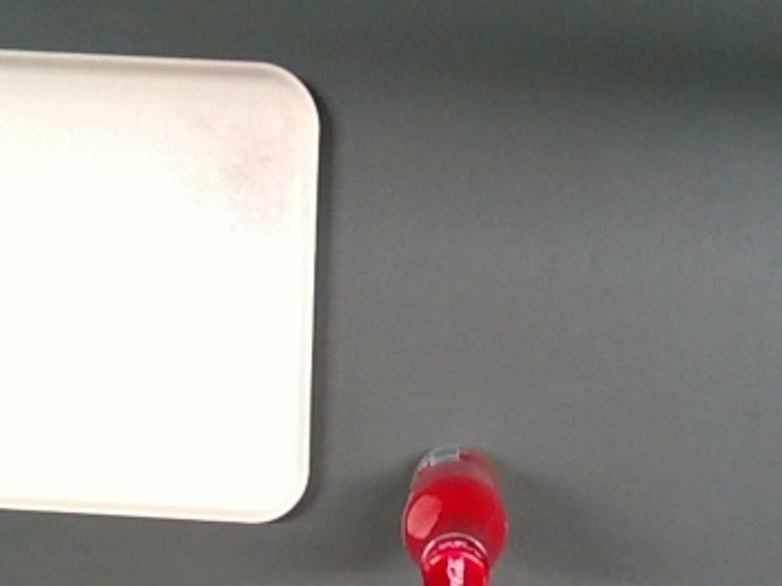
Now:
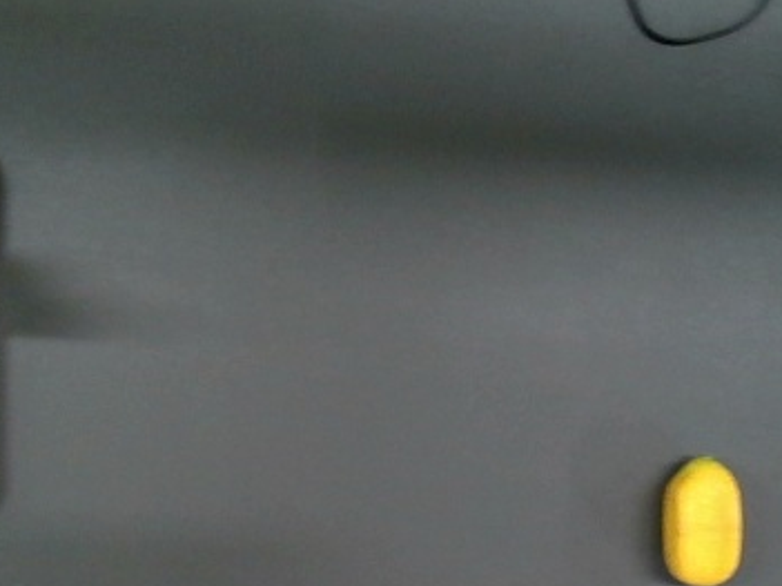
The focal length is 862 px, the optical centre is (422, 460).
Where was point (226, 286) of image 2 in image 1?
[592, 245]
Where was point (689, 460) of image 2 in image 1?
out of view
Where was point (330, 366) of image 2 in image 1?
[707, 335]
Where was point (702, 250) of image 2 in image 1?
out of view
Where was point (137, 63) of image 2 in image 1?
out of view
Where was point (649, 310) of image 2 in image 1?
out of view
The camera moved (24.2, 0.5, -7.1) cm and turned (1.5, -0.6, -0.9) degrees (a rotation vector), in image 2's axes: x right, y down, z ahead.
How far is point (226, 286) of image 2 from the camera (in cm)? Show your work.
In image 1: (592, 245)
Lens distortion: small
Corrected for the turn = (592, 245) rotated by (-1.5, 0.6, 0.9) degrees = (603, 271)
Shift in x = 603 − 226 = 377 px
Pixels from centre = 603 − 422 = 181 px
Depth = (focal length × move right − pixels from centre × move ahead) / shift = (862 × 24.2 − 181 × (-7.1)) / 377 = (20860.4 − (-1285.1)) / 377 = 22145.5 / 377 = 58.7 cm
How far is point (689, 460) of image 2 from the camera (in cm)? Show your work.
In image 1: out of view, so can't triangulate
Depth ≈ 59.5 cm
